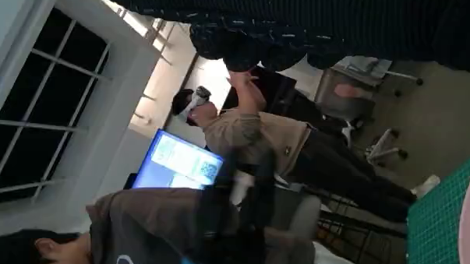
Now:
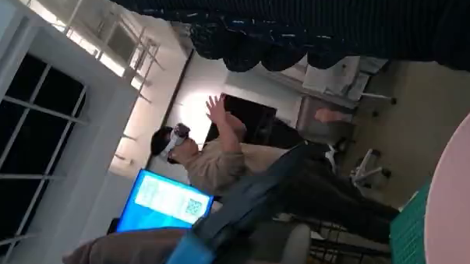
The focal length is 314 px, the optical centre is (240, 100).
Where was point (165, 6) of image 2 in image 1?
on the gripper
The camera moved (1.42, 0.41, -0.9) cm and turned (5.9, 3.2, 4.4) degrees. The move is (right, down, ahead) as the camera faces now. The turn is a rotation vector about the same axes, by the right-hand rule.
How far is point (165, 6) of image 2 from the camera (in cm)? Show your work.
In image 1: it moves with the camera, so can't triangulate
Depth ~ 9.0 cm
